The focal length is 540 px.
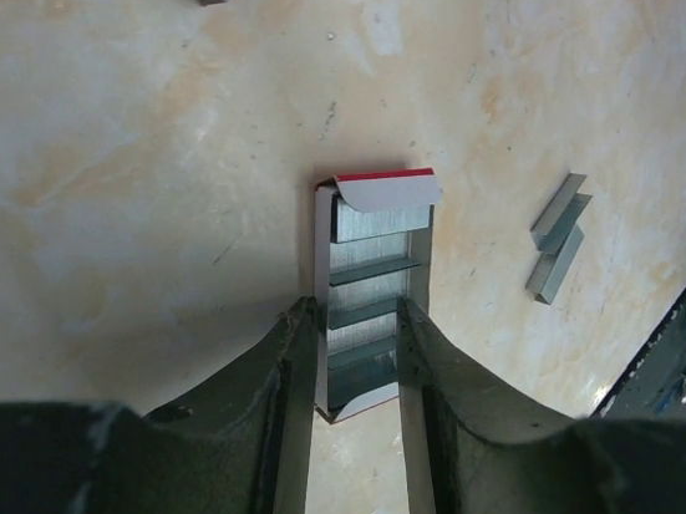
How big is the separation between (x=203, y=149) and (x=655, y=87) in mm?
250

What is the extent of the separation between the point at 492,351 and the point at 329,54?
0.141m

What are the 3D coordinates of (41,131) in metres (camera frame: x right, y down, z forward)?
(-0.057, -0.024, 0.102)

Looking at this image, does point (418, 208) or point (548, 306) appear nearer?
point (418, 208)

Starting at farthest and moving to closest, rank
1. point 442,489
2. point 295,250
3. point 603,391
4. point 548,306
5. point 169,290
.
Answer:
point 603,391 → point 548,306 → point 295,250 → point 169,290 → point 442,489

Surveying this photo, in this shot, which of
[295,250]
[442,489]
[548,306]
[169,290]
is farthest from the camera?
[548,306]

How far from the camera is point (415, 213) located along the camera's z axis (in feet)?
0.528

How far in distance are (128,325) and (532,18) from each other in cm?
16.9

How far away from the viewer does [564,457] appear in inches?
1.55

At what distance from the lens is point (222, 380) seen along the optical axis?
90mm

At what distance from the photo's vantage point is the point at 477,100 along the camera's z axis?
7.12 inches

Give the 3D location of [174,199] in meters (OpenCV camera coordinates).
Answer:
(-0.038, -0.013, 0.122)

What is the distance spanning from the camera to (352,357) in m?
0.158

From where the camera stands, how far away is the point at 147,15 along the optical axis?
0.358ft

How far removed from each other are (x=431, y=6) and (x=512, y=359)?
150 millimetres

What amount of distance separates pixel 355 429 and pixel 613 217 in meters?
0.179

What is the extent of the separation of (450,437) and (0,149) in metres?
0.093

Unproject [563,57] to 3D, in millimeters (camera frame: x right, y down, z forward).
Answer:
(88, -79, 208)

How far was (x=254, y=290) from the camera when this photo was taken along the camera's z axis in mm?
141

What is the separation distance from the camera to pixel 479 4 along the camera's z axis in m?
0.171

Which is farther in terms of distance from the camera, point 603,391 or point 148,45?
point 603,391

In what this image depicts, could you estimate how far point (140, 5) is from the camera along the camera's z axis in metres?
0.108

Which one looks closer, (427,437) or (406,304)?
(427,437)
